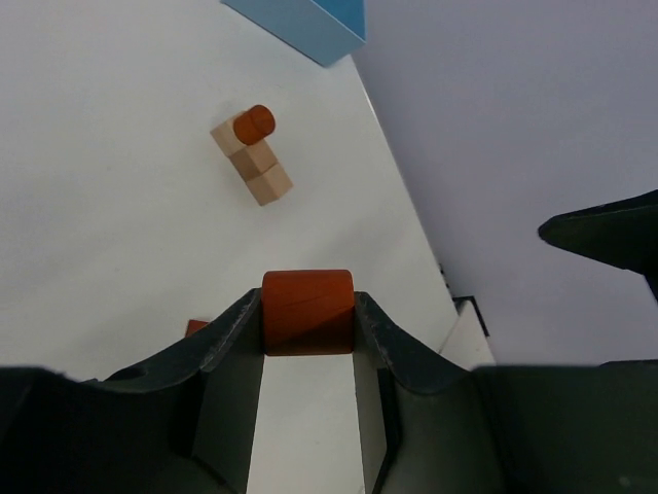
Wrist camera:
### What is the depth value of the red-orange cylinder at 306,312 in metres? A rough figure will do. Digits only.
0.12

### dist the red-orange cylinder at 306,312 to the spot at pixel 470,223 in metres? A rough figure will do. Digits only.
0.62

### Find out if the spot at pixel 65,105 is farther than 0.18 metres from the camera
Yes or no?
yes

### what depth is the light blue box at 303,22 at
I need it in metres. A rough figure will do. Digits only.
0.46

### From where the camera sits, does the spot at pixel 608,68 lie nearer than the spot at pixel 111,290? Yes or no?
no

### Looking at this photo, what's the depth of the spot at pixel 172,249 in metres? A rough figure will do. Digits only.
0.35

### The spot at pixel 40,155 from the light blue box at 303,22, distance in metres? A rough figure will do. Digits only.
0.32

